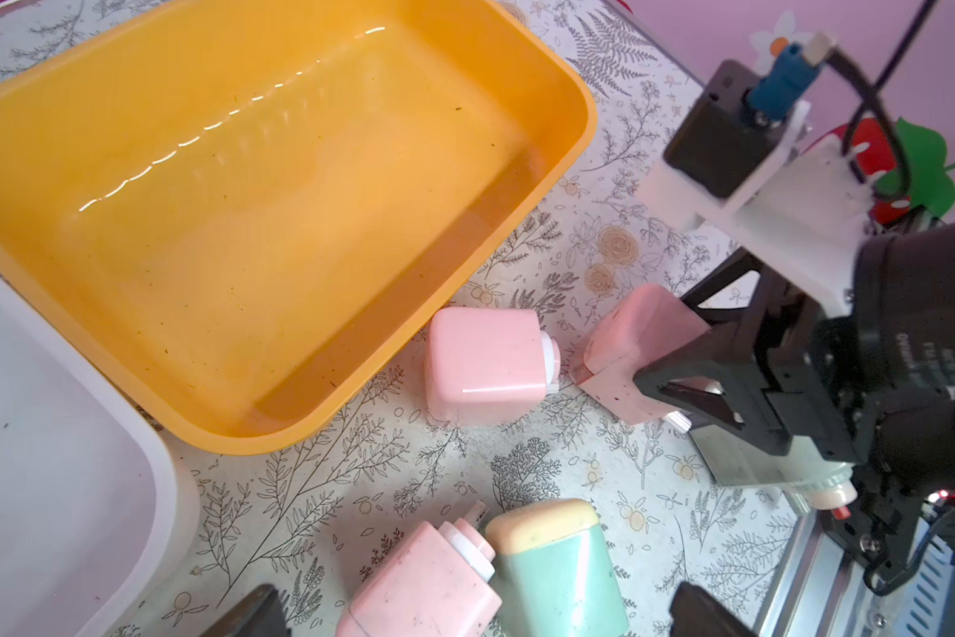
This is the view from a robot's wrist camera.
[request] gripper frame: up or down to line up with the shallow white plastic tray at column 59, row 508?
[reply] down
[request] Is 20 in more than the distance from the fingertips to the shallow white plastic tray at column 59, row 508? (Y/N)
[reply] Y
